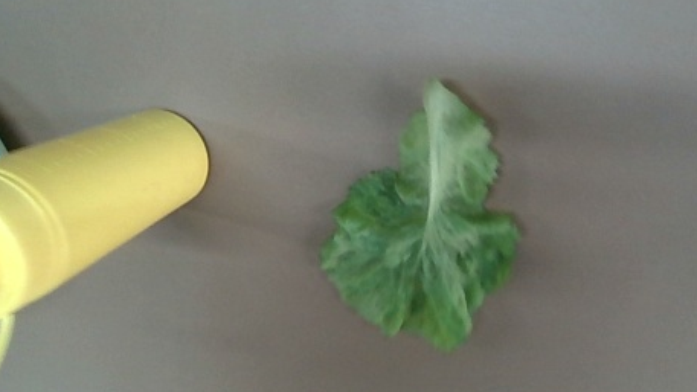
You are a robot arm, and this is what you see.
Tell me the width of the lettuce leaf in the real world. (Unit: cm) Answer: 11.0 cm.
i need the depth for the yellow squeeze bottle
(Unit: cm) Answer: 22.9 cm.
